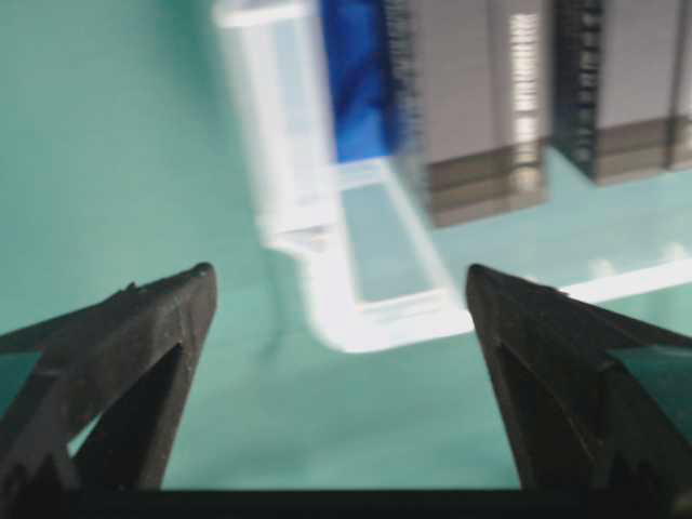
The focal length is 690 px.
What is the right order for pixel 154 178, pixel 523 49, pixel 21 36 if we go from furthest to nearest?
1. pixel 154 178
2. pixel 21 36
3. pixel 523 49

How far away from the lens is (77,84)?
1.173 feet

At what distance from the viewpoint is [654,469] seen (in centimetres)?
8.8

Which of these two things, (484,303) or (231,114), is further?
(231,114)

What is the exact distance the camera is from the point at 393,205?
1.146 ft

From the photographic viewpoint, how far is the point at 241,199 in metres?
0.40

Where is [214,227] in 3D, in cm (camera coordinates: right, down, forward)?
(-7.1, -1.6, 40.8)

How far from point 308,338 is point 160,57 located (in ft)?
0.66

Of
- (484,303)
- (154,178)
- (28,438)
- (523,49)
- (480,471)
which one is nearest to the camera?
(28,438)

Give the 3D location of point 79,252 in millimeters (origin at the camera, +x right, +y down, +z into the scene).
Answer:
(-150, -1, 403)

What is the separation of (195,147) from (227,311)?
0.11 m

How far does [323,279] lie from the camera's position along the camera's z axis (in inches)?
9.93

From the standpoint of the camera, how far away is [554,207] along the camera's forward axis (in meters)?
0.34

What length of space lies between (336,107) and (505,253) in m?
0.12

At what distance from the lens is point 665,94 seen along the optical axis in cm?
28.6

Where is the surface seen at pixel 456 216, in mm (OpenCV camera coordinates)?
(53, -17, 301)

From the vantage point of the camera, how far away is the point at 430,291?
0.900 ft

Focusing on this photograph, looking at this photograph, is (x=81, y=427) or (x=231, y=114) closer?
(x=81, y=427)

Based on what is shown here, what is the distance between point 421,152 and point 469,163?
0.072 feet

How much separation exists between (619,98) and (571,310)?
7.54 inches

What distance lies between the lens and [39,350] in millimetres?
107

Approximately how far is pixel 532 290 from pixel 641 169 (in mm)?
194

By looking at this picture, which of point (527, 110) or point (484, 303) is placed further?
point (527, 110)
